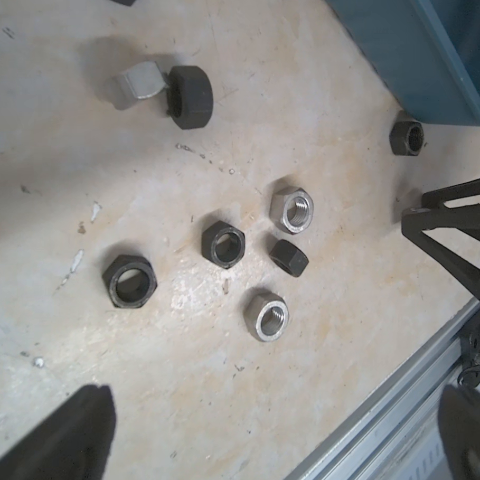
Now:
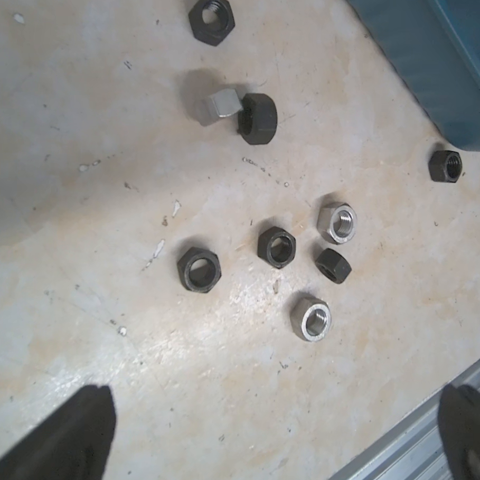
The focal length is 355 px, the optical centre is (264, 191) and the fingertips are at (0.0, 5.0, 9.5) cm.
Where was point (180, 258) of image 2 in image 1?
[105, 269]
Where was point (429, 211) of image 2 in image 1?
[390, 187]
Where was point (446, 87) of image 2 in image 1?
[406, 57]
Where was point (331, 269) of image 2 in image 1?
[286, 263]
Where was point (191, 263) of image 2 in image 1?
[118, 275]
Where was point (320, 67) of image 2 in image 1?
[265, 30]
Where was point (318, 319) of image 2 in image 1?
[274, 317]
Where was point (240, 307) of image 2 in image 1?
[185, 314]
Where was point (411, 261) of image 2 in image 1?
[373, 241]
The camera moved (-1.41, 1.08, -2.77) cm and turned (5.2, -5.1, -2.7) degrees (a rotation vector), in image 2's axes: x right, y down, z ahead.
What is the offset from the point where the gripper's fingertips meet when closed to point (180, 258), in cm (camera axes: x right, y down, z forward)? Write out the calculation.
Match in image 1: (105, 269)
Lens distortion: small
Corrected for the turn = (105, 269) rotated by (-5.2, 5.1, 2.7) degrees = (134, 293)
Parallax in x = 134 - 180 = -46 px
Pixels from centre = 134 - 264 = -130 px
Depth = (focal length · move right - pixels from centre · move ahead) / parallax = (355 · (-1.41) - (-130) · (-2.77)) / (-46) = (-500.55 - 360.1) / (-46) = -860.65 / (-46) = 18.7 cm
Right of the camera ≈ -4.4 cm
Down from the camera ≈ 3.3 cm
Offset = (right, down, depth) - fingertips = (-4.4, 3.3, 18.7) - (0.0, 5.0, 9.5) = (-4.4, -1.7, 9.2) cm
Between the fingers? no
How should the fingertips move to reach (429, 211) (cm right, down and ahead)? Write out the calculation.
Match in image 1: (390, 187)
Lens distortion: small, but non-square pixels can throw off triangulation
Estimated depth ≈ 28.6 cm
Right of the camera = (x - centre x) · depth / focal length = (429 - 264) · 28.6 / 355 = 13.3 cm
Down from the camera = (y - centre y) · depth / focal length = (211 - 191) · 28.6 / 355 = 1.6 cm
Offset = (right, down, depth) - fingertips = (13.3, 1.6, 28.6) - (0.0, 5.0, 9.5) = (13.3, -3.4, 19.1) cm
Between the fingers? no
